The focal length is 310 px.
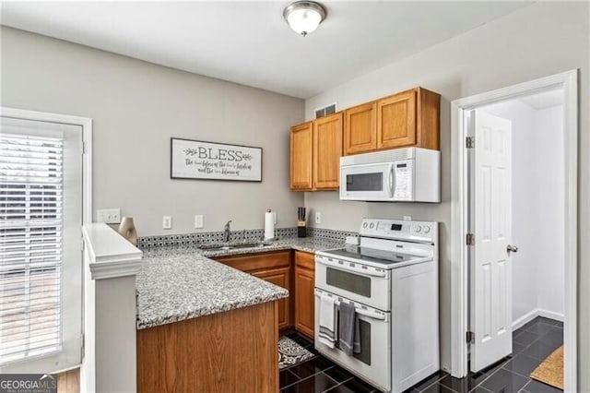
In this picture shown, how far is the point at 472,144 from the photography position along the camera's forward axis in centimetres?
248

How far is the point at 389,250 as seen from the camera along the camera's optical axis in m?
2.79

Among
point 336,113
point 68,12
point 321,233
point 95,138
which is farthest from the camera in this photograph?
point 321,233

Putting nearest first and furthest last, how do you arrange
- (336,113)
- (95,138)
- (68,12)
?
(68,12)
(95,138)
(336,113)

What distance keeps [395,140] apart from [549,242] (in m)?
2.69

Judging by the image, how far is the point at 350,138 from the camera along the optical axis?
2980 millimetres

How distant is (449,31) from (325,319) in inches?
97.7

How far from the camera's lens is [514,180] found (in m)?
3.31

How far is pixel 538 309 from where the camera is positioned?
3.68 meters

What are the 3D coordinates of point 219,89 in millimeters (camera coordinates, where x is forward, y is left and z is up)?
(3320, 807, 1144)

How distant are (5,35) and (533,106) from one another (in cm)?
512

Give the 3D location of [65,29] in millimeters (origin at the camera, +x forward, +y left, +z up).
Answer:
(2332, 1728, 1255)

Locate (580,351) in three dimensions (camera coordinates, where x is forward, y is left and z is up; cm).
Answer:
(181, -167, -91)

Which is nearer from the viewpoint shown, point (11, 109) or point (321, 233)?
point (11, 109)

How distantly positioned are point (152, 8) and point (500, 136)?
2938mm

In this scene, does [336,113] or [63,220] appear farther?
[336,113]

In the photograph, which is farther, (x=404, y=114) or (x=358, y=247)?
(x=358, y=247)

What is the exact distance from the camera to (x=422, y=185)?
7.89ft

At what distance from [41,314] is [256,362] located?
2.01 meters

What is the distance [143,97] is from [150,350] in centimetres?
244

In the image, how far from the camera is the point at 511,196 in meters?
2.92

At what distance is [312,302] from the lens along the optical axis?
2.97 metres

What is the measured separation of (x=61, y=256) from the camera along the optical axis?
8.02ft
